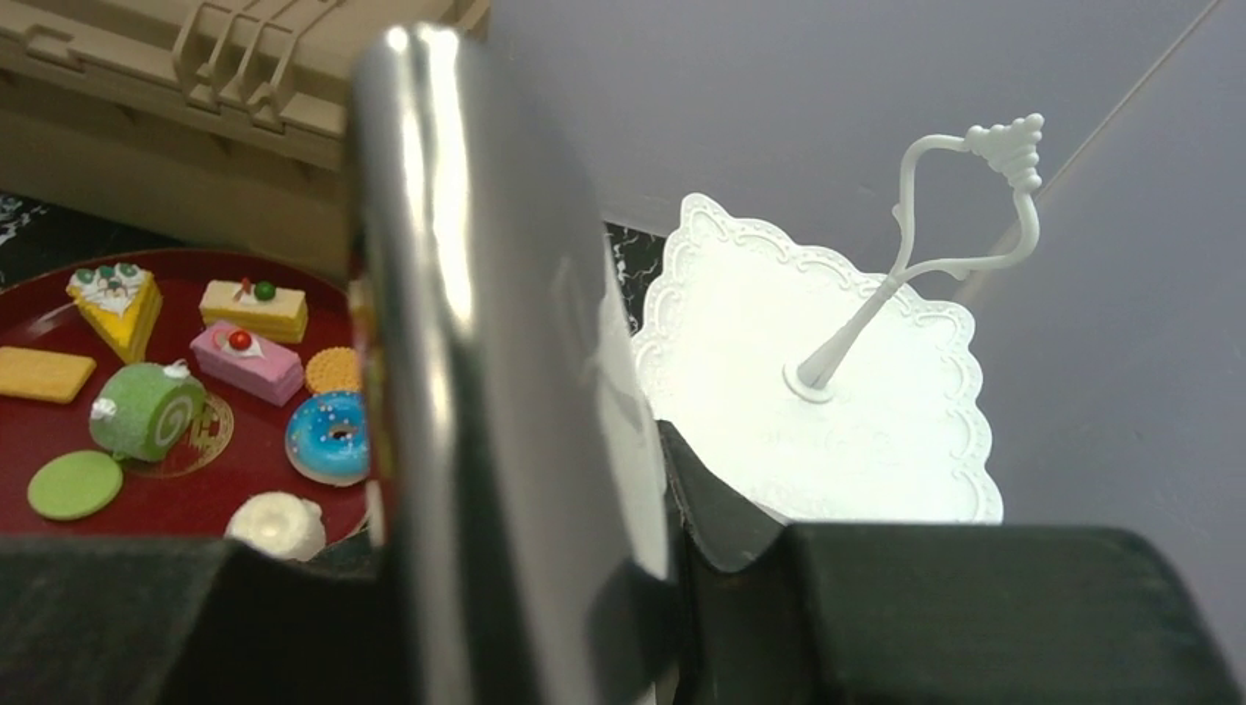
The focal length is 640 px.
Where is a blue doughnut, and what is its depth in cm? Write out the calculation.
Location: (326, 432)
Edge pixels: (322, 394), (329, 483)
Size in the image = sqrt((329 - 322)**2 + (483 - 394)**2) = 89 px
True size ~ 6.2 cm
Distance = focal length * true size / size in the image = 640 * 6.2 / 89 = 44.6 cm
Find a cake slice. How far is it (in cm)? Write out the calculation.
Location: (115, 290)
Edge pixels: (91, 269), (150, 332)
Size in the image = sqrt((150 - 91)**2 + (332 - 269)**2) = 86 px
True size ~ 5.7 cm
Distance = focal length * true size / size in the image = 640 * 5.7 / 86 = 42.4 cm
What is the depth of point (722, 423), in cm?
22.5
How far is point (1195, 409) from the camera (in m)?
0.424
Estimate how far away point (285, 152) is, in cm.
39.6
